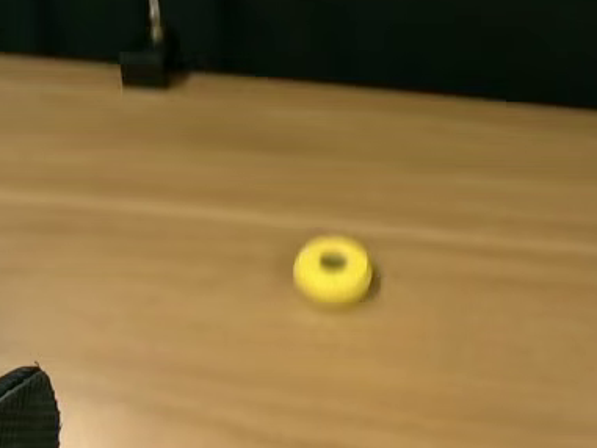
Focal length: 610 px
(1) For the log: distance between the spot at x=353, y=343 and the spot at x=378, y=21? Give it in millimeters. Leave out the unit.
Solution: 442
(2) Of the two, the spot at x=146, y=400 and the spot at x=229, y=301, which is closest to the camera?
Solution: spot at x=146, y=400
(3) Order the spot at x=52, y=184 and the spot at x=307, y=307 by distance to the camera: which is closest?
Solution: spot at x=307, y=307
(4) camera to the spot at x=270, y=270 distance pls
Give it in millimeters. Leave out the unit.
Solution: 406
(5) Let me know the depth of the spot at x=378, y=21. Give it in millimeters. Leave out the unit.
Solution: 676
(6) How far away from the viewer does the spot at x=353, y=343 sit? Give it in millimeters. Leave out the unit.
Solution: 358
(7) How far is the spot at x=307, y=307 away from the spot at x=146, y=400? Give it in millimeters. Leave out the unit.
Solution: 107
